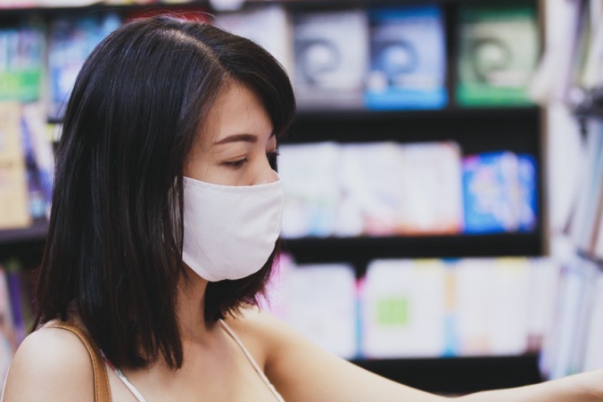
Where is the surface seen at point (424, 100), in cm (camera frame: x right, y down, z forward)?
(46, -38, 323)

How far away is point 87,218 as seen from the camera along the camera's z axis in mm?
1265

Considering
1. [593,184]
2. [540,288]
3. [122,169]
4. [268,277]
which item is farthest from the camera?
[540,288]

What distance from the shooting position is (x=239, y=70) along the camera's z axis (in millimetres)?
1285

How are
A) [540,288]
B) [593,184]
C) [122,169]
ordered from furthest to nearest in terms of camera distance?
[540,288] → [593,184] → [122,169]

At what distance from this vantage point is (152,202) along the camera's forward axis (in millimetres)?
1244

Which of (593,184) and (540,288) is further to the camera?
(540,288)

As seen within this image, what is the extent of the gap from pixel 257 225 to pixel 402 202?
1993 millimetres

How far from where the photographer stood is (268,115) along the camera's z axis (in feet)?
4.41

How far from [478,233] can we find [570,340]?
1042 mm

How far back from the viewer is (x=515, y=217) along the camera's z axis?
322cm

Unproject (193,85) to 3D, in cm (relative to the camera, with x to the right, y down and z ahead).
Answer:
(-16, -17, 124)

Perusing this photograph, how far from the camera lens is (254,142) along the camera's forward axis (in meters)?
1.30

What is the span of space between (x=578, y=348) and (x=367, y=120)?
1.55 meters

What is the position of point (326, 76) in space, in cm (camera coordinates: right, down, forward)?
(10, -47, 328)

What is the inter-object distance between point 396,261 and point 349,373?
169 cm

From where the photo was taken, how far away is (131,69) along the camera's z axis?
125 cm

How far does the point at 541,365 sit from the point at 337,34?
1.45 m

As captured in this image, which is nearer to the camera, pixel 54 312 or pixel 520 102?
pixel 54 312

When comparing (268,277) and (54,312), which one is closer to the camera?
(54,312)

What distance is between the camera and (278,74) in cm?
135

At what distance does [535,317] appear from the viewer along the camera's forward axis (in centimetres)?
314

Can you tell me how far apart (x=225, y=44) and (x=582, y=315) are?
1.25 m
